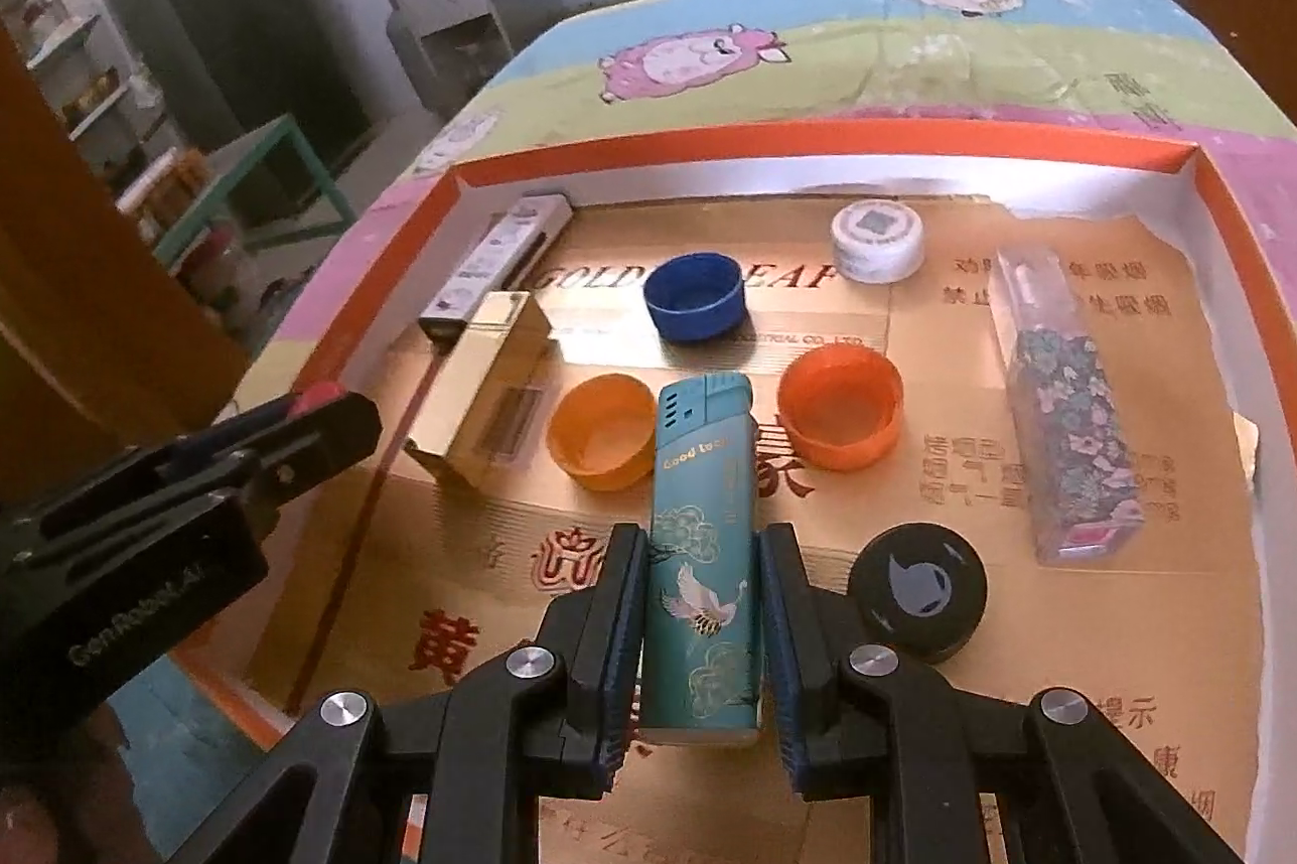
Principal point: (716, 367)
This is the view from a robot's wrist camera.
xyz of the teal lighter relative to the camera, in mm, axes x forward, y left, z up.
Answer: (106, 2, -51)
